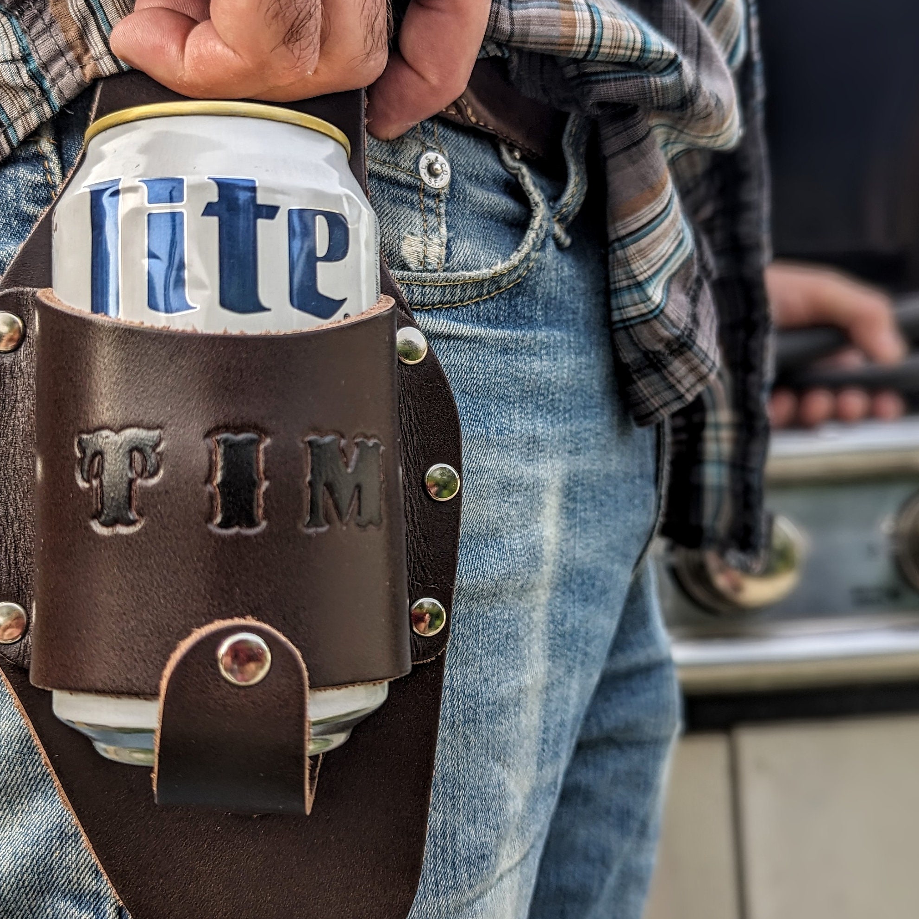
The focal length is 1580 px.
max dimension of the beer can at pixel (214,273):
12.2 cm
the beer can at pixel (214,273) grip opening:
5.9 cm
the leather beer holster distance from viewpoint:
28.4 cm
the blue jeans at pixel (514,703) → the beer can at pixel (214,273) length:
11.9 cm
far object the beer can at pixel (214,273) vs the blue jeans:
The blue jeans
